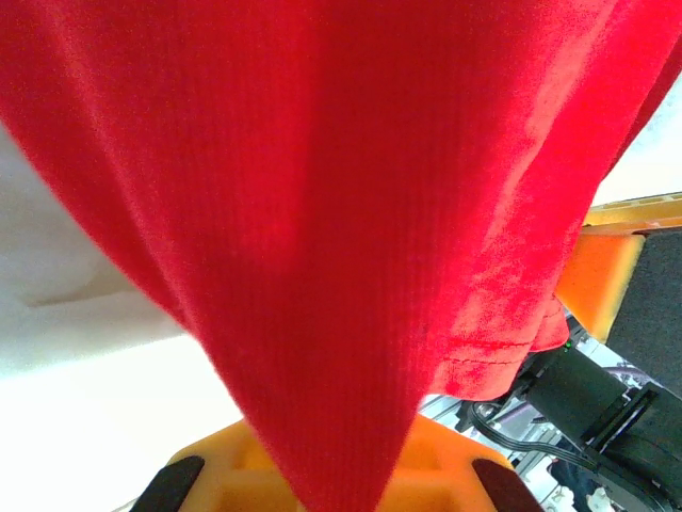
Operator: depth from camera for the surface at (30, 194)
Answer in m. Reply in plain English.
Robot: The camera sees the surface at (30, 194) at a depth of 0.062 meters.
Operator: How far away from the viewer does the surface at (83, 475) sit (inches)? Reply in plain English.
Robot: Looking through the camera, the surface at (83, 475) is about 4.2 inches away.
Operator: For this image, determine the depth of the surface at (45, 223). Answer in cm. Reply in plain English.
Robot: The surface at (45, 223) appears at a camera distance of 6.6 centimeters.
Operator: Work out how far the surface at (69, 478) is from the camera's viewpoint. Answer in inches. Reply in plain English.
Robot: The surface at (69, 478) lies at roughly 4.1 inches from the camera.
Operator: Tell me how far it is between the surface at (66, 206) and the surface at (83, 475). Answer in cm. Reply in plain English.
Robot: From the surface at (66, 206) to the surface at (83, 475) it is 7.8 centimeters.
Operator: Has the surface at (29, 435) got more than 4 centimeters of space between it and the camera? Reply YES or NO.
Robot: YES
